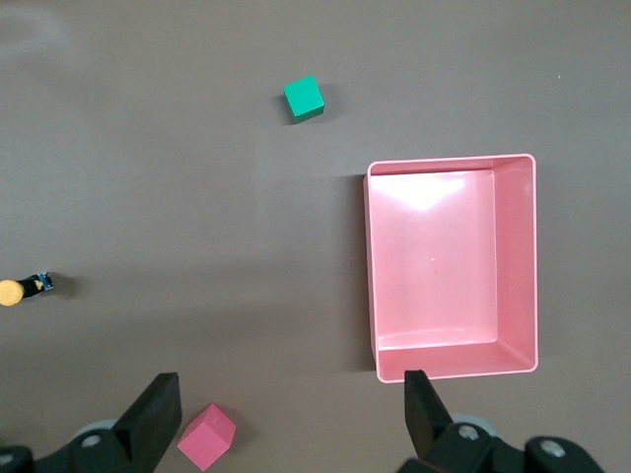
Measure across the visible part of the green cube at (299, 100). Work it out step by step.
Real span ≈ 5.2 cm
Opposite edges: (288, 105), (320, 92)
Apparent span = √((320 - 288)² + (105 - 92)²) = 35 px
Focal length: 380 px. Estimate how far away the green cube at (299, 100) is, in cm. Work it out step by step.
Depth = focal length · real span / apparent span = 380 · 5.2 / 35 = 56.5 cm
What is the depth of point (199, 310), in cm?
63.7
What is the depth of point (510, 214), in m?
0.609
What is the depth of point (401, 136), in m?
0.624
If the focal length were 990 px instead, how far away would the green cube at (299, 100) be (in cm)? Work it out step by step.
Depth = focal length · real span / apparent span = 990 · 5.2 / 35 = 147.1 cm
